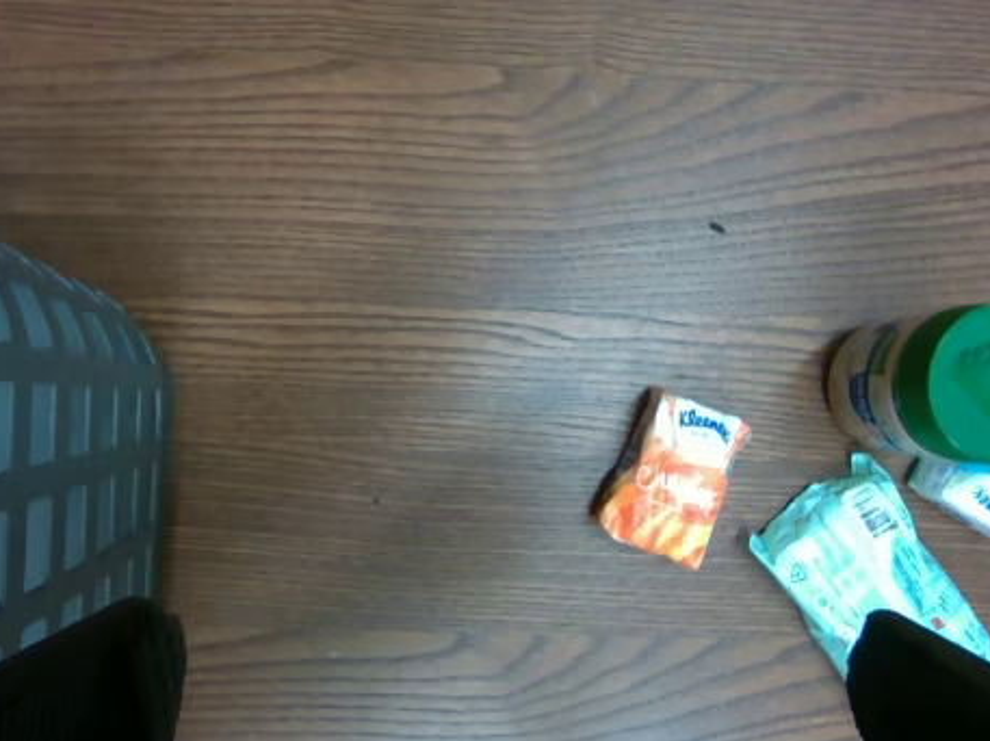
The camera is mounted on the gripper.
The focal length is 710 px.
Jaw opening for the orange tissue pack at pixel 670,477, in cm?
5.0 centimetres
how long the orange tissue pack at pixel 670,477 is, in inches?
2.8 inches
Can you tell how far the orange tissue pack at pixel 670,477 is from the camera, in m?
0.326 metres
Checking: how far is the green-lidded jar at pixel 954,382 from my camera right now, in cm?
27.7 centimetres
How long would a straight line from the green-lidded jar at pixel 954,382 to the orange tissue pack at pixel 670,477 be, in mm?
121 millimetres
